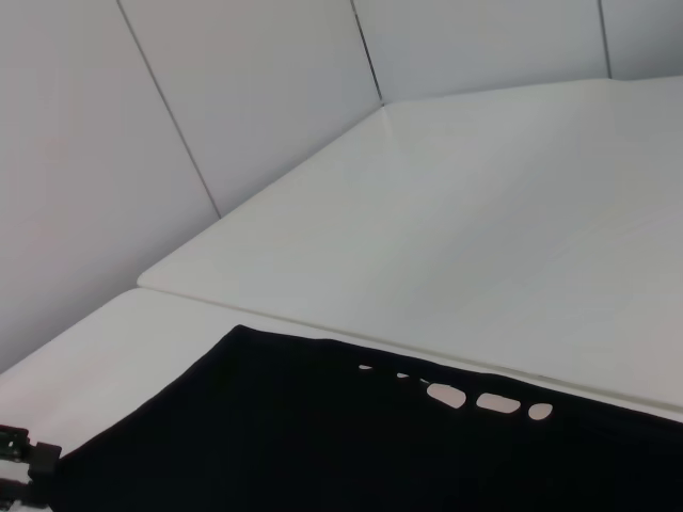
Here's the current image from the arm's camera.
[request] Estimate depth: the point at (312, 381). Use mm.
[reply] Approx. 506 millimeters
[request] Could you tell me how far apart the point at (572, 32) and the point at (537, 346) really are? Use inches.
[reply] Approx. 23.9 inches
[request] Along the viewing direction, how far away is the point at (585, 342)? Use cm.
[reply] Approx. 45.2 centimeters
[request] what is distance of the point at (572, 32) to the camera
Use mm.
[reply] Approx. 907 millimeters
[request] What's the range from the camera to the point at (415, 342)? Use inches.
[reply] Approx. 20.3 inches
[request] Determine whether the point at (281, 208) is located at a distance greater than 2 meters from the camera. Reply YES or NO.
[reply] NO
